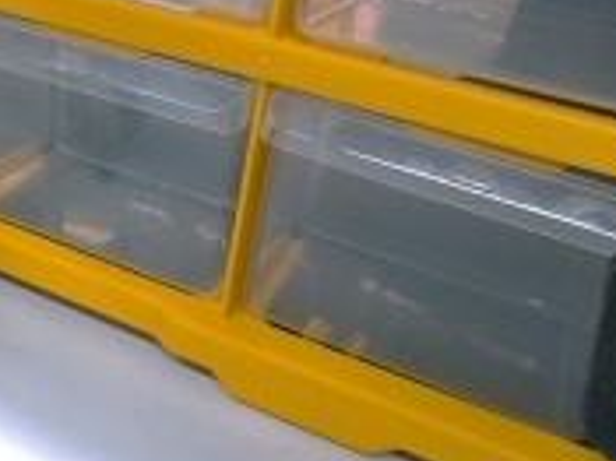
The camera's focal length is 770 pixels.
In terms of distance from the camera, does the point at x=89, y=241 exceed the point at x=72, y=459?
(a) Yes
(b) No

a

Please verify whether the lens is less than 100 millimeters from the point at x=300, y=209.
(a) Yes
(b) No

b

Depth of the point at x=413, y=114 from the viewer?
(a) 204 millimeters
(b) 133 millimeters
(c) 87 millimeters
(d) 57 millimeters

a

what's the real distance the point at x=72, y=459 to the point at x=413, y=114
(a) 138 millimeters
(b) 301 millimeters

a

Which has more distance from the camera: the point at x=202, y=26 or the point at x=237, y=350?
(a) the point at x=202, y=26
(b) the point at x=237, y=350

b

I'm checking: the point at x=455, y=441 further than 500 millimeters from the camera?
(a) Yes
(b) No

b

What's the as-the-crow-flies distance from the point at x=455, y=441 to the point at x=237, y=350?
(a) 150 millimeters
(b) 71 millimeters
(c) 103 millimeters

b

